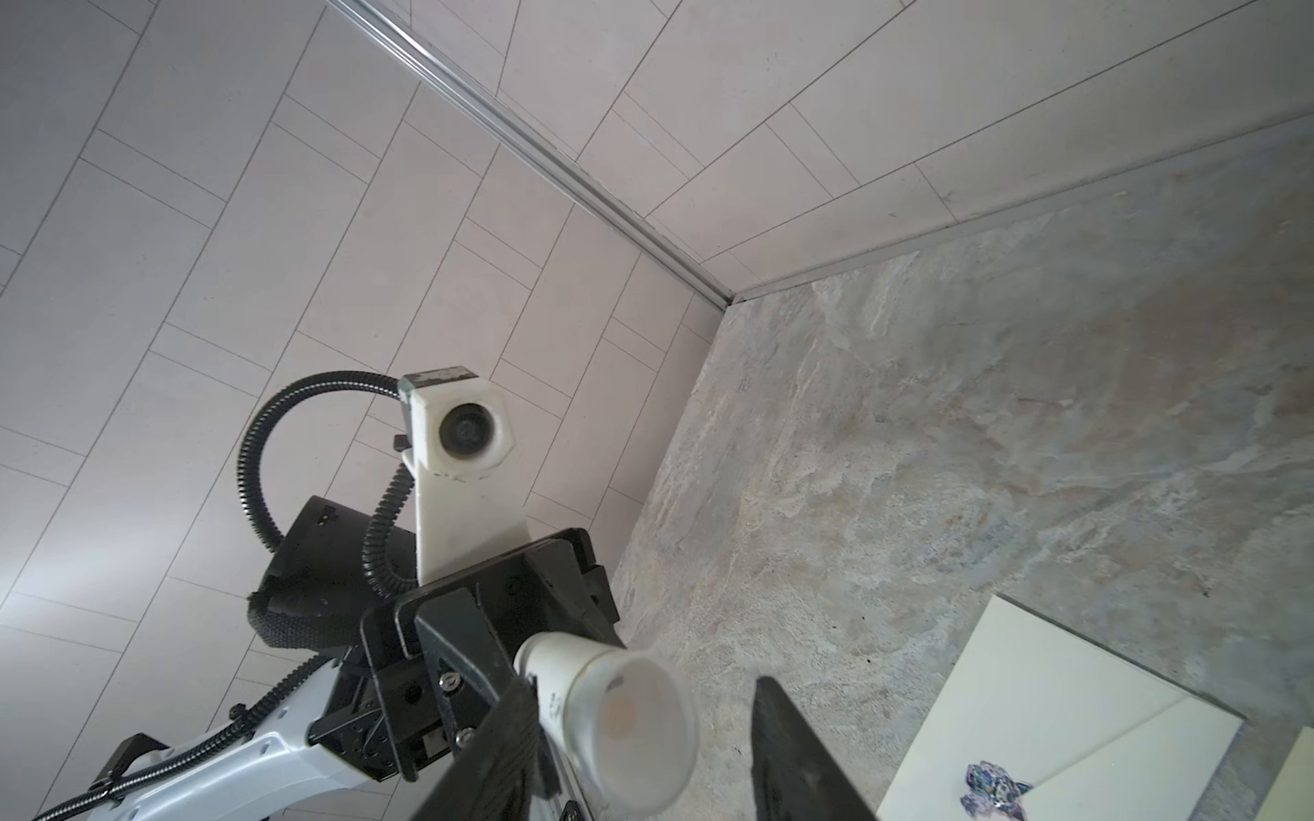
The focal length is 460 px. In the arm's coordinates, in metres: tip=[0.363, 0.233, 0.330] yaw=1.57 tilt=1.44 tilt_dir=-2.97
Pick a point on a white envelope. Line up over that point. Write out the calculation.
White envelope: at (1115, 745)
Going straight down, the gripper lands at: (628, 706)
Error right in the picture ≈ 0.020 m
Error up in the picture ≈ 0.050 m (measured parallel to the ground, though from here the point appears below the landing spot)
Picture right, in the arm's axes = (cos(yaw), sin(yaw)) = (cos(1.57), sin(1.57)) = (0.001, 1.000)
Picture up, in the arm's axes = (-sin(yaw), cos(yaw)) = (-1.000, 0.001)
Move = error right * picture right + error up * picture up = 0.020 * (0.001, 1.000) + 0.050 * (-1.000, 0.001) = (-0.050, 0.020) m
Target = tip + move = (0.363, 0.233) + (-0.050, 0.020) = (0.313, 0.253) m
Length of the move = sqrt((-0.050)^2 + 0.020^2) = 0.054 m
Lined up before the move (within 0.02 m)? 0.054 >= 0.02, so no
